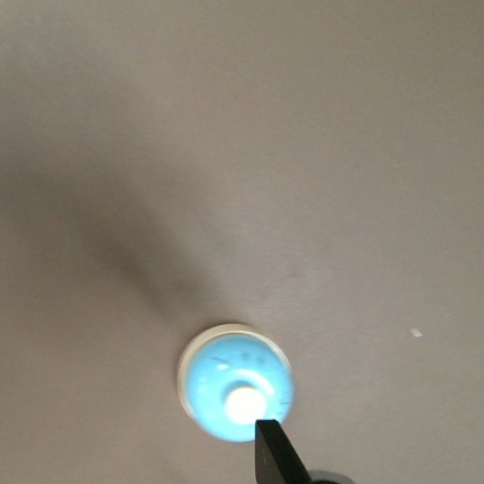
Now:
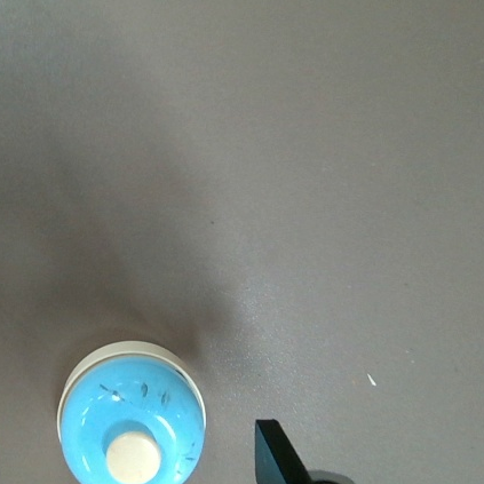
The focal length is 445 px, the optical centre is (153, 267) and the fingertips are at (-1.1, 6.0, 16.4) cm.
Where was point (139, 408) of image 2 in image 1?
[245, 371]
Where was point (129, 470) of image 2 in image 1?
[243, 414]
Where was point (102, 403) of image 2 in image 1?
[217, 370]
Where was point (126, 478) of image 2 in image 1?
[241, 420]
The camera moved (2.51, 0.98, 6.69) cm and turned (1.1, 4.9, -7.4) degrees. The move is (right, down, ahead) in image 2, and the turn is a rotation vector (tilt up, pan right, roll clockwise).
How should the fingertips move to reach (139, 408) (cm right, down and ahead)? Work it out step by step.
Match in image 1: (245, 371)
Lens distortion: small
Corrected for the turn = (245, 371) rotated by (-1.1, -4.9, 7.4) degrees = (192, 387)
Shift in x = 192 - 139 = 53 px
Pixels from centre = 192 - 153 = 39 px
Depth = (focal length × move right - pixels from centre × move ahead) / shift = (445 × 2.51 - 39 × 6.69) / 53 = (1116.95 - 260.91) / 53 = 856.04 / 53 = 16.2 cm
Right of the camera = (x - centre x) × depth / focal length = (139 - 153) × 16.2 / 445 = -0.5 cm
Down from the camera = (y - centre y) × depth / focal length = (408 - 267) × 16.2 / 445 = 5.1 cm
From the fingertips = (right, down, depth) - fingertips = (-0.5, 5.1, 16.2) - (-1.1, 6.0, 16.4) = (0.6, -0.9, -0.2) cm
Between the fingers? yes
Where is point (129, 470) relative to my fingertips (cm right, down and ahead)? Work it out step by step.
Match in image 1: (243, 414)
Lens distortion: small
Corrected for the turn = (243, 414) rotated by (-1.1, -4.9, 7.4) degrees = (185, 430)
Shift in x = 185 - 129 = 56 px
Pixels from centre = 185 - 153 = 32 px
Depth = (focal length × move right - pixels from centre × move ahead) / shift = (445 × 2.51 - 32 × 6.69) / 56 = (1116.95 - 214.08) / 56 = 902.87 / 56 = 16.1 cm
Right of the camera = (x - centre x) × depth / focal length = (129 - 153) × 16.1 / 445 = -0.9 cm
Down from the camera = (y - centre y) × depth / focal length = (470 - 267) × 16.1 / 445 = 7.3 cm
From the fingertips = (right, down, depth) - fingertips = (-0.9, 7.3, 16.1) - (-1.1, 6.0, 16.4) = (0.2, 1.3, -0.3) cm
Between the fingers? maybe
